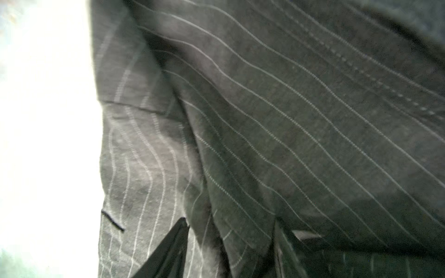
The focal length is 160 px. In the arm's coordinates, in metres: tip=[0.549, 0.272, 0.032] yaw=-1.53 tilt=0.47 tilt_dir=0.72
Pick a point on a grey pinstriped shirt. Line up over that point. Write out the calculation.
Grey pinstriped shirt: at (265, 120)
Going straight down, the gripper lands at: (227, 223)
Gap right in the picture ≈ 0.020 m
Gap up in the picture ≈ 0.059 m
Picture right, in the arm's axes = (cos(yaw), sin(yaw)) = (cos(-1.53), sin(-1.53)) = (0.041, -0.999)
Picture up, in the arm's axes = (-sin(yaw), cos(yaw)) = (0.999, 0.041)
Move = gap right × picture right + gap up × picture up = 0.020 × (0.041, -0.999) + 0.059 × (0.999, 0.041) = (0.060, -0.018) m
Goal = tip + move = (0.549, 0.272) + (0.060, -0.018) = (0.609, 0.254) m
Distance to move = √(0.060² + (-0.018)²) = 0.063 m
Lined up before moving (within 0.02 m)? 0.063 ≥ 0.02, so no
